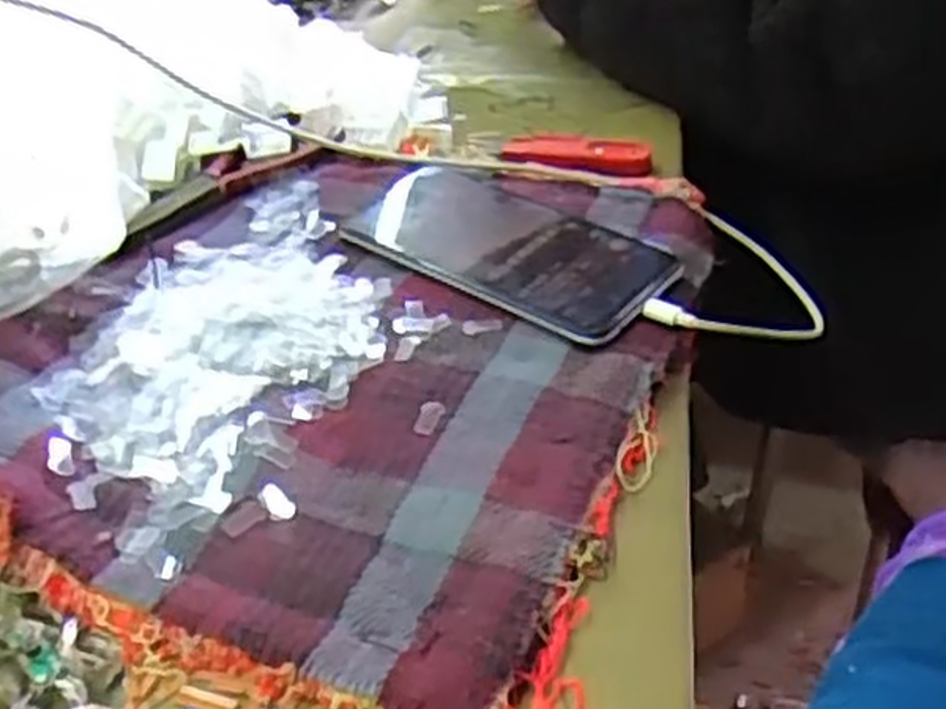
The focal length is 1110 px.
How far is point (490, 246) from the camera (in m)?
0.537
